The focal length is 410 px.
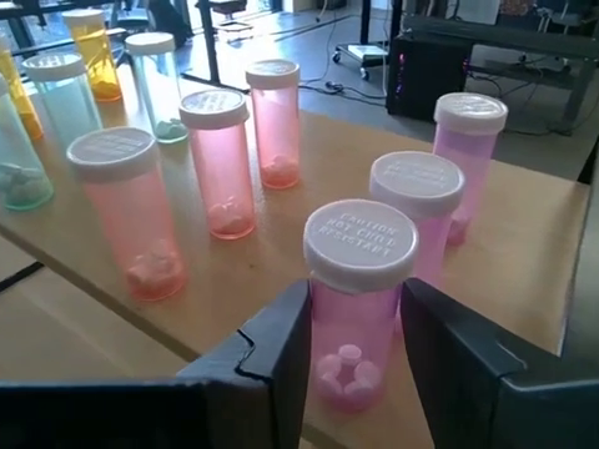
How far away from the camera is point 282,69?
0.622 feet

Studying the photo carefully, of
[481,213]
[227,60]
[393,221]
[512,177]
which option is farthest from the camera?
[227,60]

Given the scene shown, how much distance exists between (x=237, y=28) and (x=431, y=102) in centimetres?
264.3

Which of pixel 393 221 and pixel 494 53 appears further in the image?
pixel 494 53

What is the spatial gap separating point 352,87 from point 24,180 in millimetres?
3138

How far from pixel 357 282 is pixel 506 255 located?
4.76 inches

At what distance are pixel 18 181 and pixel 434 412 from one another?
0.22 meters

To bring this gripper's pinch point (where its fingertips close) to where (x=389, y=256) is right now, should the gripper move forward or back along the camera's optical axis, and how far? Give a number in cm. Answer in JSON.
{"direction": "back", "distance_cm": 2.2}

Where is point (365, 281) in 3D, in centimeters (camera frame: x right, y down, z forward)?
(1.4, 1.2, 8.6)

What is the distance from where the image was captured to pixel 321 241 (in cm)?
8.9

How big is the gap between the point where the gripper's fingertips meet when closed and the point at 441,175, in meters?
0.04

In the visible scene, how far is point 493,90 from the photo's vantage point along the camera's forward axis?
294.1cm

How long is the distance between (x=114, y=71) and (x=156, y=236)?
236 mm

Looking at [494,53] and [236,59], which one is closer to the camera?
[494,53]

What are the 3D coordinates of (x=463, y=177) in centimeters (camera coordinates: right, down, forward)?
(4.6, -1.3, 11.1)

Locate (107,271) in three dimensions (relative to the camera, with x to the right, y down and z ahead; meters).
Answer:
(-0.080, 0.020, 0.175)

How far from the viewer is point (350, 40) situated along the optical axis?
4172 millimetres

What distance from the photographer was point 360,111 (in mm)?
2782

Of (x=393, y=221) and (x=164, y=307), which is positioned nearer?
(x=393, y=221)

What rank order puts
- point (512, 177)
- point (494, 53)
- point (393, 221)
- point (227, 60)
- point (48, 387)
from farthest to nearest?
point (227, 60) → point (494, 53) → point (512, 177) → point (393, 221) → point (48, 387)

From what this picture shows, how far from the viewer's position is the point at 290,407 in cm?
7.0

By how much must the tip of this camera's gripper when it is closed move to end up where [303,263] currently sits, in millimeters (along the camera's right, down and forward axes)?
(-15, -2, 68)

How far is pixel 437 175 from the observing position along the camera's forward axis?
11.3 centimetres

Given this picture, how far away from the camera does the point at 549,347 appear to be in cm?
14.1

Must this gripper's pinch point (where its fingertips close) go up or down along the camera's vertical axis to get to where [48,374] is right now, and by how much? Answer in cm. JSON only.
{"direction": "down", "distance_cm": 9.1}

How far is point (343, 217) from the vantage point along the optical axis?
95 millimetres

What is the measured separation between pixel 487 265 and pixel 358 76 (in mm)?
3404
